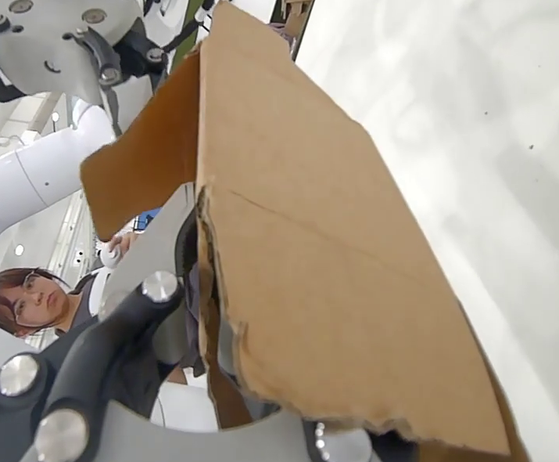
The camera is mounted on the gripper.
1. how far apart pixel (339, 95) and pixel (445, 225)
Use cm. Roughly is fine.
22 centimetres
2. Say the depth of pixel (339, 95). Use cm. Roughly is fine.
43 centimetres
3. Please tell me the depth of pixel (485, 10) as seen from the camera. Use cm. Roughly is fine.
24 centimetres
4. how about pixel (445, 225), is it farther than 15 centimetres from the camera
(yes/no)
yes
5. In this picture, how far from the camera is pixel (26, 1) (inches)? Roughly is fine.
6 inches
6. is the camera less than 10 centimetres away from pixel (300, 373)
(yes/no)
yes
